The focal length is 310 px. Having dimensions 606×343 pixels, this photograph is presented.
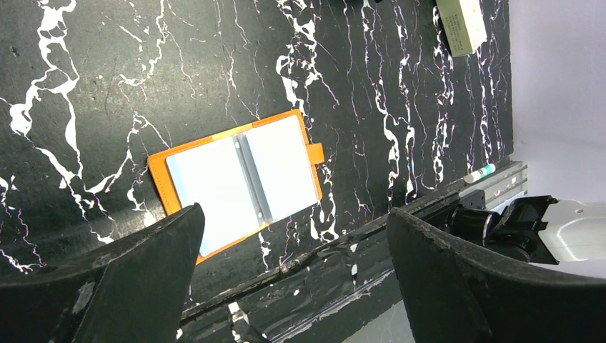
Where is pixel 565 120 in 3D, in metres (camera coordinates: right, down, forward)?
(0.518, -0.105, 0.589)

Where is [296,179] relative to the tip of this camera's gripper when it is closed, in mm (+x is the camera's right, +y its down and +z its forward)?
(2, -12, 166)

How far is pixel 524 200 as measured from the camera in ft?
1.389

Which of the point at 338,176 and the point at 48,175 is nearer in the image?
the point at 48,175

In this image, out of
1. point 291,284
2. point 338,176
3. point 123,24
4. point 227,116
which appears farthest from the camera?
point 338,176

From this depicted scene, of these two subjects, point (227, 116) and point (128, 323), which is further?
point (227, 116)

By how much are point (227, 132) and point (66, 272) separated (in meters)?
0.228

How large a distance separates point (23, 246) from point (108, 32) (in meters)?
0.165

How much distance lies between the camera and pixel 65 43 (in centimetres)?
21.6

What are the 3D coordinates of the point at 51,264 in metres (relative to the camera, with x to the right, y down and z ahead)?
(-0.178, 0.065, 0.220)

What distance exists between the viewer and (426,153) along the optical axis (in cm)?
46.6

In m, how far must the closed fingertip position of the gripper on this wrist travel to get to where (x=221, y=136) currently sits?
0.158

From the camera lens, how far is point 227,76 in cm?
28.4

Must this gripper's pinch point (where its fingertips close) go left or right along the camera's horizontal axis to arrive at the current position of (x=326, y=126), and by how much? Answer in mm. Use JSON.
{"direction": "right", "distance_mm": 36}

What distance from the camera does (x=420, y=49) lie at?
441mm

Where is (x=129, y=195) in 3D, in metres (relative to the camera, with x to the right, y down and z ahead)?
(-0.134, 0.017, 0.246)

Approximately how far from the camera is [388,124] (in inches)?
16.26

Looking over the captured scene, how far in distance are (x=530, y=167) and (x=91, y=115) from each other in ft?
2.603

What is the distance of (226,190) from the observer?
28.4cm

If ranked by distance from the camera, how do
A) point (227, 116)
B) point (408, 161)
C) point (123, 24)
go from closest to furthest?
point (123, 24)
point (227, 116)
point (408, 161)

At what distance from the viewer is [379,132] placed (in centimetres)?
40.5

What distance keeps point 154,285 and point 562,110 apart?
758mm

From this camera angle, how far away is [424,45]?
44.6cm

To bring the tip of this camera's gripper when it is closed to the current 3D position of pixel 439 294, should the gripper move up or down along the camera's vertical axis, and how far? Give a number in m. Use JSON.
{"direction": "down", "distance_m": 0.019}

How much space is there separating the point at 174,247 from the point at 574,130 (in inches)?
29.57

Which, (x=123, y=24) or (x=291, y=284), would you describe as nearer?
(x=123, y=24)

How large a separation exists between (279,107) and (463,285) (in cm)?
26.4
